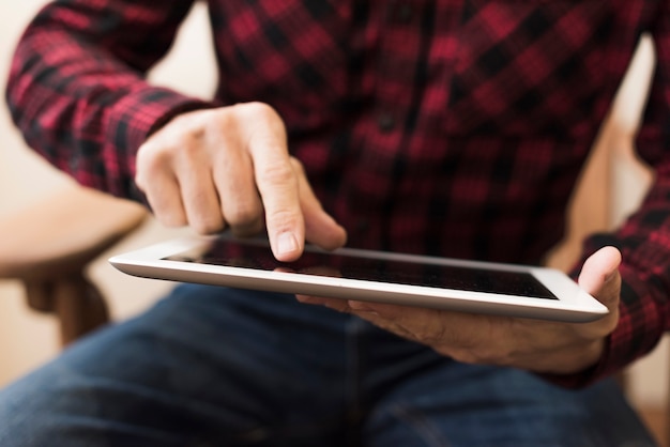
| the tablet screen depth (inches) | 18.7 |
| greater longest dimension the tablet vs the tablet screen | tablet |
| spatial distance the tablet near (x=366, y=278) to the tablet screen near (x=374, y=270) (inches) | 1.6 |
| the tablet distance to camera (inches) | 17.1 |
